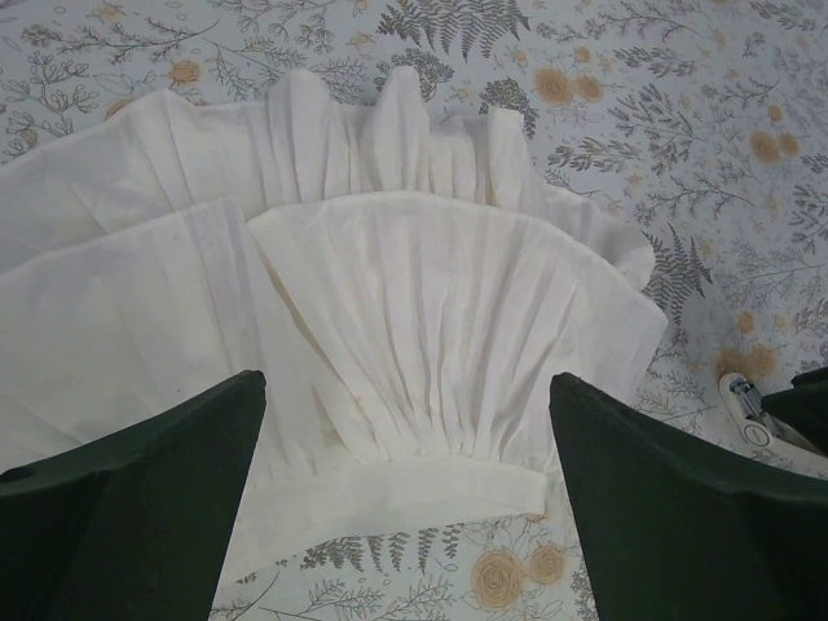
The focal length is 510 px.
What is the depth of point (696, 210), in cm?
49.1
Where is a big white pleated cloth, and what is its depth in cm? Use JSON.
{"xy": [409, 316], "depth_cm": 33.9}
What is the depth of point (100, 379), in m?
0.28
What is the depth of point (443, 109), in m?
0.43
